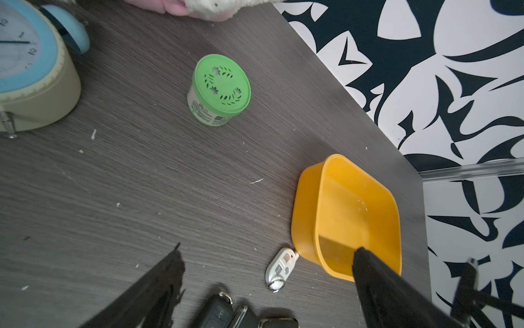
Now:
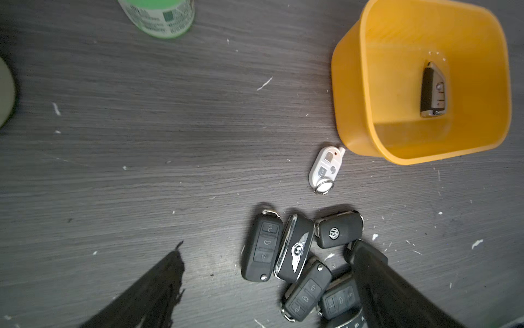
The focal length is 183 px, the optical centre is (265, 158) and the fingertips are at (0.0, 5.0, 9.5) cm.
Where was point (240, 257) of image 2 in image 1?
out of view
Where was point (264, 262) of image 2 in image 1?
out of view
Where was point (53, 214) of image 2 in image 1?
[13, 225]
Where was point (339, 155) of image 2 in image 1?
[294, 259]
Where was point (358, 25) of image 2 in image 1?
[322, 165]
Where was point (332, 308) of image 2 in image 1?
out of view
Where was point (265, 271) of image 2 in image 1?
out of view
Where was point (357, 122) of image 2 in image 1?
[307, 232]
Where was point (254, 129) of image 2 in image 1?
[238, 212]
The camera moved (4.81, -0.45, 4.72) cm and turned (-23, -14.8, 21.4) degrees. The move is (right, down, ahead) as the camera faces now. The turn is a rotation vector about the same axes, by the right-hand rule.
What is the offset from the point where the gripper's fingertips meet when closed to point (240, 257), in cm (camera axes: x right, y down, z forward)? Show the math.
Same point in image 1: out of view, so can't triangulate
Depth: about 19.9 cm
Right of the camera: about -2.8 cm
Down from the camera: about 10.1 cm
Offset = (right, down, depth) - fingertips = (-2.8, 10.1, 19.9) - (0.0, 5.0, 9.5) = (-2.8, 5.1, 10.4) cm
If I closed now, would that point be between the fingertips? no
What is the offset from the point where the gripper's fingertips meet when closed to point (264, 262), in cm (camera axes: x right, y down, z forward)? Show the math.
Same point in image 1: out of view, so can't triangulate
Depth: about 19.0 cm
Right of the camera: about -0.1 cm
Down from the camera: about 10.1 cm
Offset = (right, down, depth) - fingertips = (-0.1, 10.1, 19.0) - (0.0, 5.0, 9.5) = (-0.1, 5.1, 9.5) cm
If I closed now, would that point be between the fingertips? no
